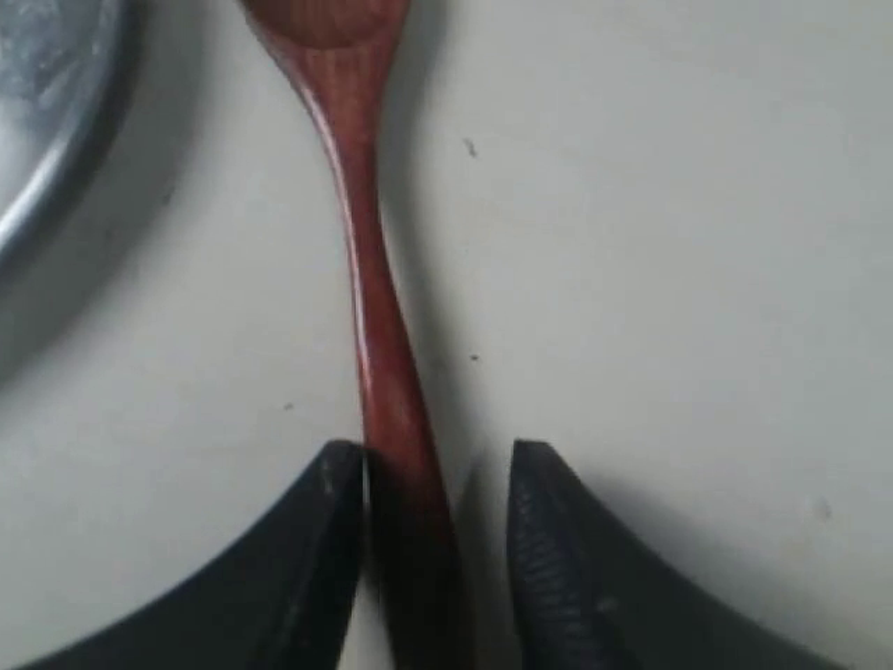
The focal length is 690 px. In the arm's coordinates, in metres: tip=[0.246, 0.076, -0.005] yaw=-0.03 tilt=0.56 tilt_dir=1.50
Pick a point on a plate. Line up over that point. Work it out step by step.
Plate: pixel (57, 42)
Going straight down, the gripper lands at: (441, 489)
Error right in the image ≈ -0.081 m
Error up in the image ≈ 0.088 m
Image right, in the arm's axes = (cos(yaw), sin(yaw)) = (cos(-0.03), sin(-0.03)) = (1.000, -0.030)
Image up, in the arm's axes = (-sin(yaw), cos(yaw)) = (0.030, 1.000)
Move = error right * image right + error up * image up = -0.081 * (1.000, -0.030) + 0.088 * (0.030, 1.000) = (-0.078, 0.090) m
Target = tip + move = (0.246, 0.076) + (-0.078, 0.090) = (0.168, 0.166) m
Distance to move = sqrt((-0.078)^2 + 0.090^2) = 0.119 m
Lined up before moving (within 0.02 m)? 0.119 >= 0.02, so no
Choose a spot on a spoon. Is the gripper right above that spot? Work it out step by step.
Spoon: pixel (332, 48)
Going straight down, the gripper lands at: (441, 489)
Error right in the image ≈ -0.024 m
Error up in the image ≈ 0.088 m
Image right, in the arm's axes = (cos(yaw), sin(yaw)) = (cos(-0.03), sin(-0.03)) = (1.000, -0.030)
Image up, in the arm's axes = (-sin(yaw), cos(yaw)) = (0.030, 1.000)
Move = error right * image right + error up * image up = -0.024 * (1.000, -0.030) + 0.088 * (0.030, 1.000) = (-0.021, 0.089) m
Target = tip + move = (0.246, 0.076) + (-0.021, 0.089) = (0.225, 0.165) m
Distance to move = sqrt((-0.021)^2 + 0.089^2) = 0.091 m
Lined up (within 0.02 m)? 0.091 >= 0.02, so no
